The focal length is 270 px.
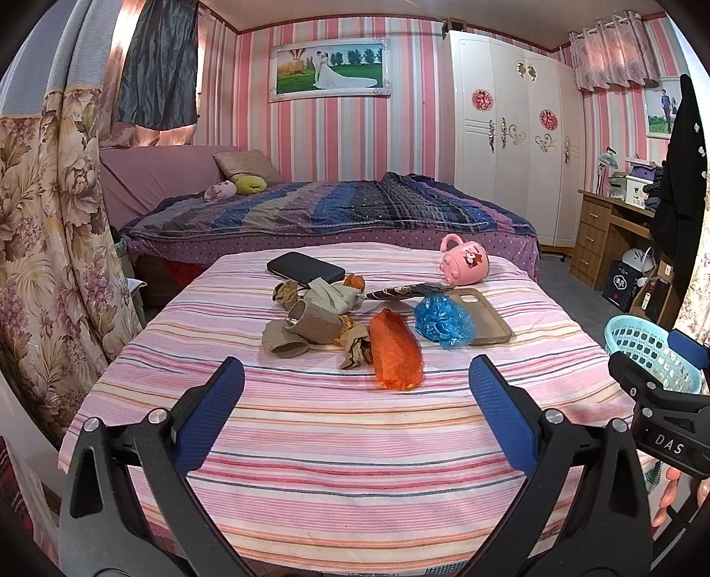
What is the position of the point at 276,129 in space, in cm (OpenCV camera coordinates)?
(-87.4, -170.6, 263.0)

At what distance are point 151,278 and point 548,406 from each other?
1.640 m

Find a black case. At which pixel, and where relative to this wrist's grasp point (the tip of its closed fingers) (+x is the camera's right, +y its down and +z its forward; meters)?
(306,268), offset (-0.092, -0.061, 0.391)

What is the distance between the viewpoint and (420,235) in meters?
1.018

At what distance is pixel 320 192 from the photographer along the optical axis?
1658mm

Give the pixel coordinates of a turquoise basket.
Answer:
(652,355)

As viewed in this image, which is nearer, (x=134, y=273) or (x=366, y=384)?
(x=366, y=384)

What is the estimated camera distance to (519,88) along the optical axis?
5.742 ft

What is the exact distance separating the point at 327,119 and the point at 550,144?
2346mm

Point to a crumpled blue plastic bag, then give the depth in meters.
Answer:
[443, 320], 0.311 meters

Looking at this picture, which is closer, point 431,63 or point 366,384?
point 366,384

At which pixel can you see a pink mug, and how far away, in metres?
(465, 262), 0.458 metres

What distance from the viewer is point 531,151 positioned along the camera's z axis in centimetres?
198.6

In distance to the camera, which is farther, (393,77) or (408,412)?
(393,77)

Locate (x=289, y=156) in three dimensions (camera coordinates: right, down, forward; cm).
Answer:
(-71.7, -139.2, 276.1)

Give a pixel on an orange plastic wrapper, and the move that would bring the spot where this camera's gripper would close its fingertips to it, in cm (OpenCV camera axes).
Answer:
[396,350], offset (4.6, 4.1, 16.7)

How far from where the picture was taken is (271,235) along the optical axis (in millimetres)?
1062

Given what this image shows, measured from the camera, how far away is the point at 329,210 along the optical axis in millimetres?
1134

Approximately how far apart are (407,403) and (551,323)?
0.926 feet

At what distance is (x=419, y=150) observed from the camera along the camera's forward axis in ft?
8.717

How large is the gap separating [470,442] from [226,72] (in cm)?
353.9

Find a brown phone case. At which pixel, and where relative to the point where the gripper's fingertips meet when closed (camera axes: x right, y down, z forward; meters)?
(483, 315), offset (0.197, 0.015, 0.255)

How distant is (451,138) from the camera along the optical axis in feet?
7.234
